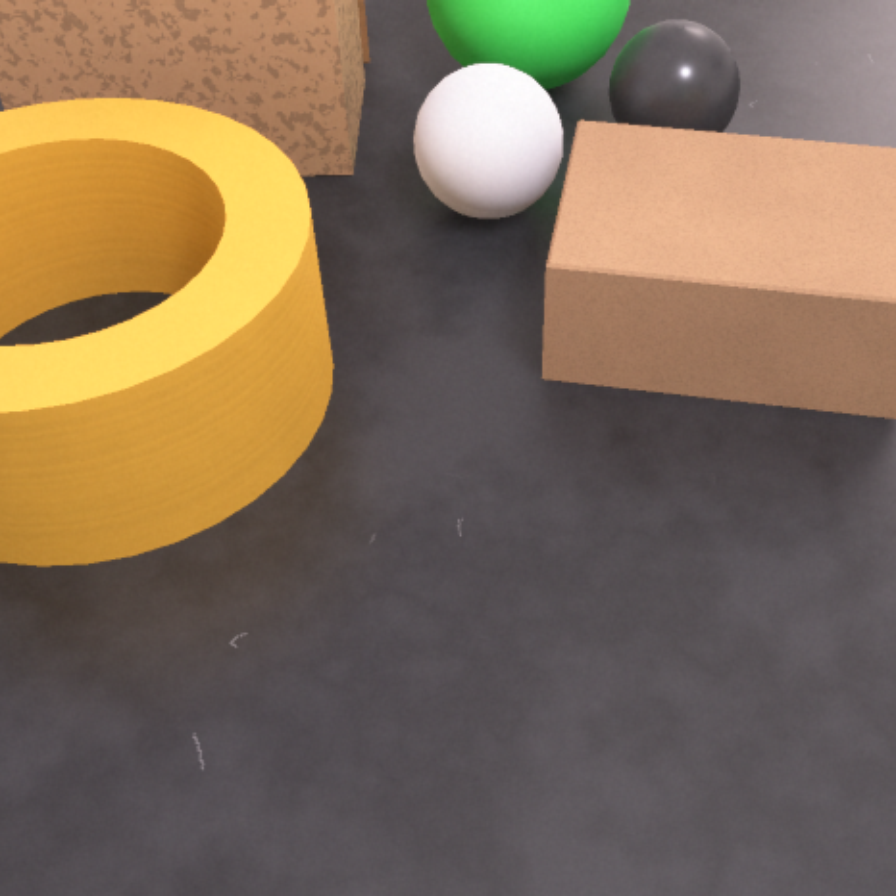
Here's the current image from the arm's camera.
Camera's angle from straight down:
43°
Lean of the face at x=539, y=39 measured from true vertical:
3°
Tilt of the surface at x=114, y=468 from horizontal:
90°
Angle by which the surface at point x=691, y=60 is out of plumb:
53°
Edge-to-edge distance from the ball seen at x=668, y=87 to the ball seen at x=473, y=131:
2.4 cm
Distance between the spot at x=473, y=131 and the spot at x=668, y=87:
6.4 cm
